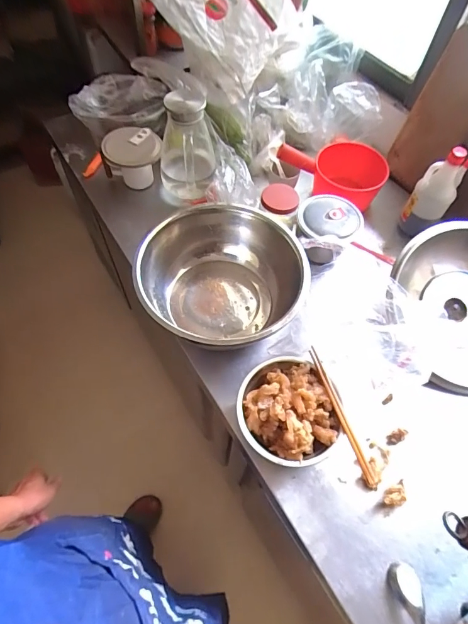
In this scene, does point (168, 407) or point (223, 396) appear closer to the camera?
point (223, 396)

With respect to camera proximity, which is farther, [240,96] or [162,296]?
[240,96]

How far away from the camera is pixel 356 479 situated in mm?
663

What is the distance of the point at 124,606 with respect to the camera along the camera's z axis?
405 millimetres

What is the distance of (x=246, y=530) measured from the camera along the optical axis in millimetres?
1422

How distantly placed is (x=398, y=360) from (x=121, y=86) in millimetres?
999

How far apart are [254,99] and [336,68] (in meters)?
0.288

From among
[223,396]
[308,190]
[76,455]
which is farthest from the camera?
[76,455]

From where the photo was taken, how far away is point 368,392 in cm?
75.3

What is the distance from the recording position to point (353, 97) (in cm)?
98.4

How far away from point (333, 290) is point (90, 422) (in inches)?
45.00

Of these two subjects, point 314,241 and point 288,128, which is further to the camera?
point 288,128

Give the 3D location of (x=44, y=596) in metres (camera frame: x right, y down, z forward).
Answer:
(-0.168, 0.252, 0.335)

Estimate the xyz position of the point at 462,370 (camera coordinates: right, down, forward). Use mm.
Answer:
(450, 116, 743)

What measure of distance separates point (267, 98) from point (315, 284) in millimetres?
543

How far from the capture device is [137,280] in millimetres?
679

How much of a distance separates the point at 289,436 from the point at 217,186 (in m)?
0.623

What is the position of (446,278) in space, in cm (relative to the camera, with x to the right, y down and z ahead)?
(45.6, -7.2, 81.2)

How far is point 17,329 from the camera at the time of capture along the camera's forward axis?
155.2 centimetres

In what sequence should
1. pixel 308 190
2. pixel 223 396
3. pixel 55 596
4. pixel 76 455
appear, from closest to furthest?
pixel 55 596 → pixel 223 396 → pixel 308 190 → pixel 76 455

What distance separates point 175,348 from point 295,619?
104.3cm

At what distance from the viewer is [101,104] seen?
1022mm

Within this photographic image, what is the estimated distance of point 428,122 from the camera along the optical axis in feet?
2.986
